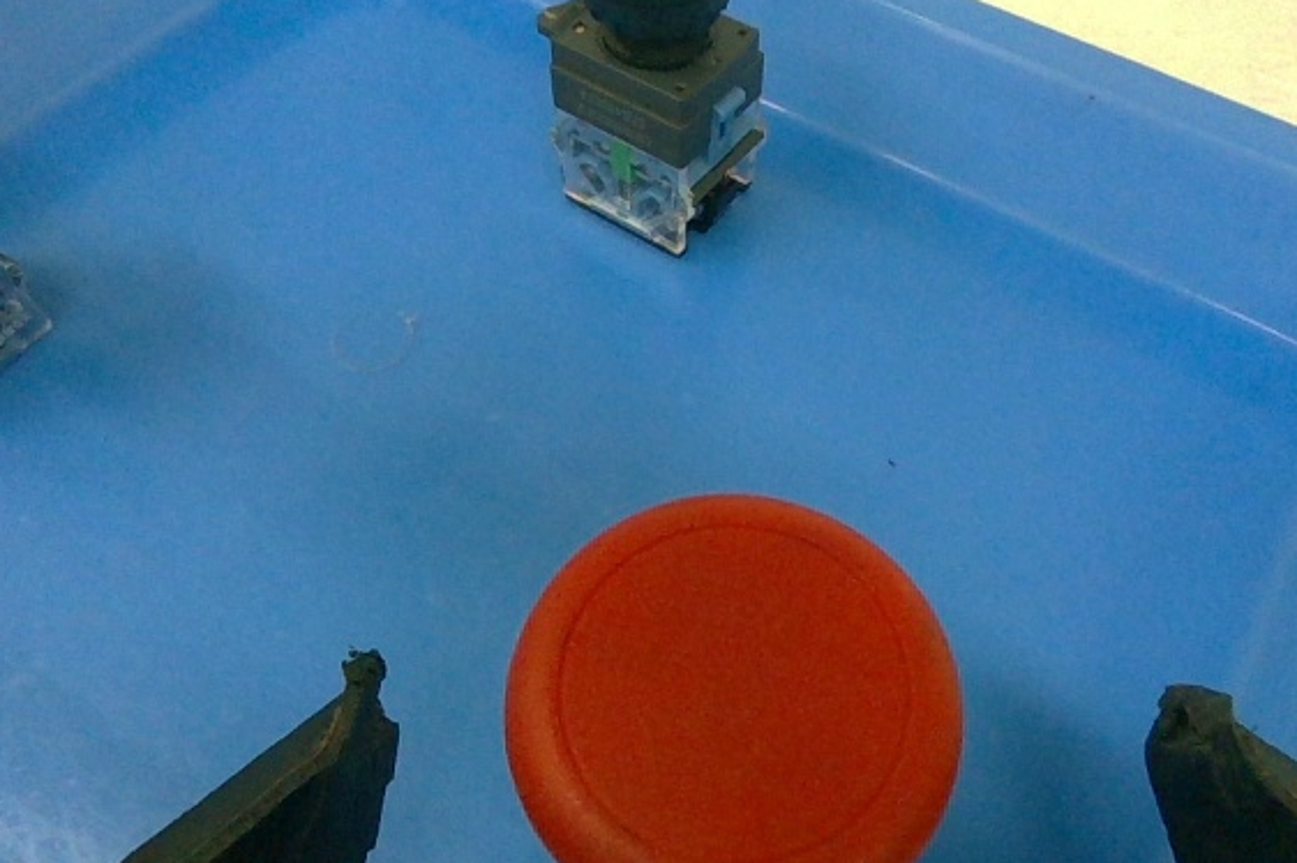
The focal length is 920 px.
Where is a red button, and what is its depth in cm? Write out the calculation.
Location: (735, 723)
Opposite edges: (516, 775), (951, 662)
Size in pixels = √((951 − 516)² + (775 − 662)²) = 449 px
Real size ≈ 3.8 cm
Distance from the camera = focal length × real size / size in pixels = 920 × 3.8 / 449 = 7.8 cm
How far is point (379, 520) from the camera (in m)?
0.170
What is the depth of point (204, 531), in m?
0.168
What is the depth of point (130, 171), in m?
0.213
